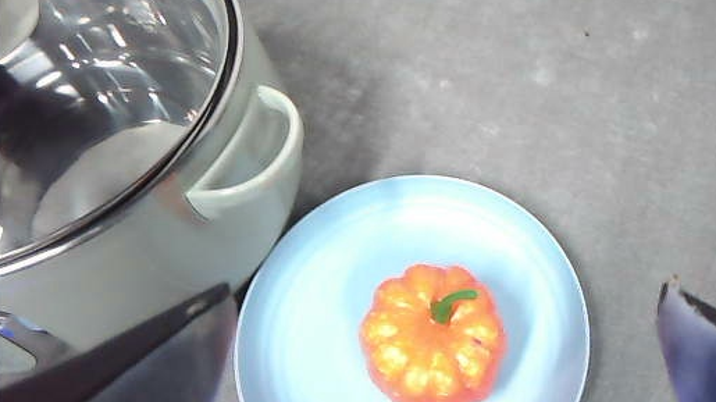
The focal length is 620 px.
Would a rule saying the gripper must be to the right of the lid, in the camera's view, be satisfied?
yes

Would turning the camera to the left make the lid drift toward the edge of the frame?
no

